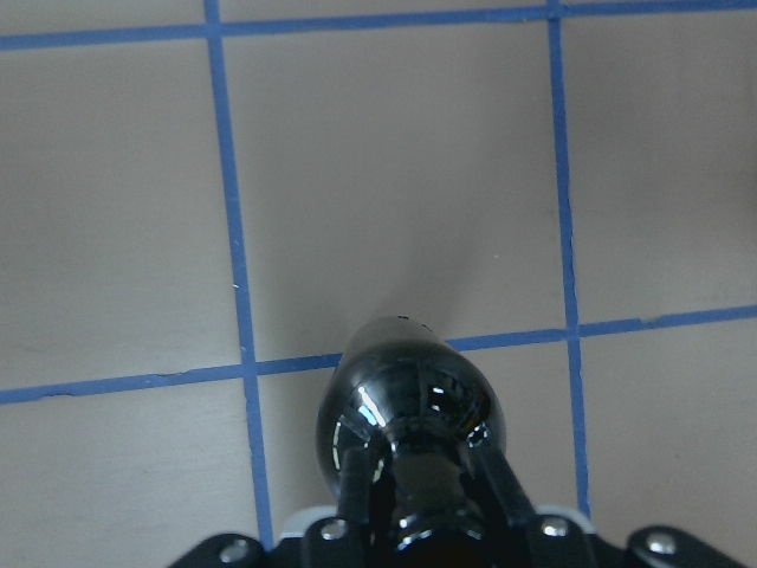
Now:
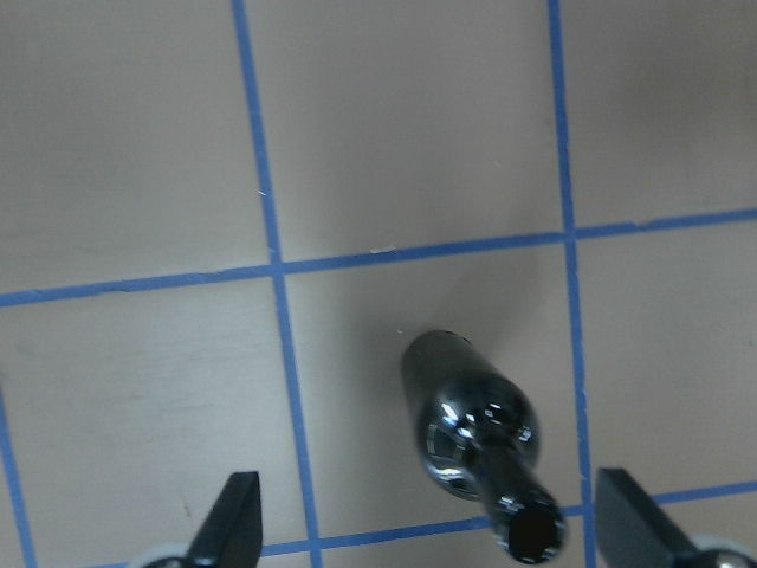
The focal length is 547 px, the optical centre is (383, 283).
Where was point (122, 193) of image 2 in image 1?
[71, 283]
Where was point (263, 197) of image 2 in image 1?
[236, 290]
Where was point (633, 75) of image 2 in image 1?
[638, 163]
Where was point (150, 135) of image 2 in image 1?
[107, 218]
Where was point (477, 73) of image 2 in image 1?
[473, 158]
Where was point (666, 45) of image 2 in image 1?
[672, 133]
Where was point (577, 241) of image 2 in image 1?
[581, 339]
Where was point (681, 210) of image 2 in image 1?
[689, 305]
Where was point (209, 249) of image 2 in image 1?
[171, 346]
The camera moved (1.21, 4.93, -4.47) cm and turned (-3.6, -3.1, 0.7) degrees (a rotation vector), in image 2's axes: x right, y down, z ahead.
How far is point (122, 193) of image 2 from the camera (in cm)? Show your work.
Match in image 1: (71, 283)
Lens distortion: small
With the camera's turn undone = (71, 283) rotated by (3.6, 3.1, -0.7) degrees = (108, 253)
Parallax in y = 253 - 193 = 60 px
Pixels from centre = 253 - 283 = -30 px
Depth = (focal length × move down - pixels from centre × move ahead) / parallax = (547 × 4.93 - (-30) × (-4.47)) / 60 = (2696.71 - 134.1) / 60 = 2562.61 / 60 = 42.7 cm
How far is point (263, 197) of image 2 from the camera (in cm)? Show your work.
Match in image 1: (236, 290)
Lens distortion: small
With the camera's turn undone = (236, 290) rotated by (3.6, 3.1, -0.7) degrees = (267, 257)
Parallax in y = 257 - 197 = 60 px
Pixels from centre = 257 - 283 = -26 px
Depth = (focal length × move down - pixels from centre × move ahead) / parallax = (547 × 4.93 - (-26) × (-4.47)) / 60 = (2696.71 - 116.22) / 60 = 2580.49 / 60 = 43.0 cm
